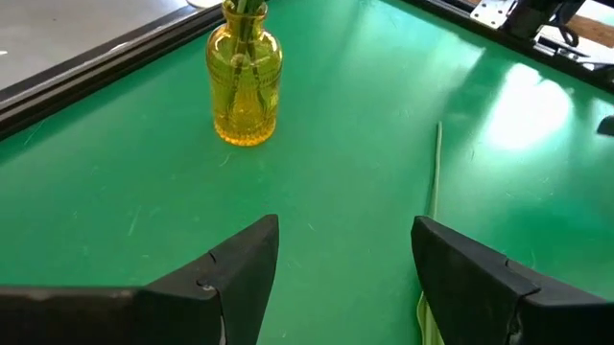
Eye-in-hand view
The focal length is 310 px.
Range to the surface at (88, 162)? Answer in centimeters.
28.1 centimeters
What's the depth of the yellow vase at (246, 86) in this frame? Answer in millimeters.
262 millimeters
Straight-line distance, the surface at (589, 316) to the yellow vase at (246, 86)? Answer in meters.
0.255 meters
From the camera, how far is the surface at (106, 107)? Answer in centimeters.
32.1 centimeters
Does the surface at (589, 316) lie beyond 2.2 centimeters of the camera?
Yes
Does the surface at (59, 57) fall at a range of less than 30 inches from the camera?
Yes
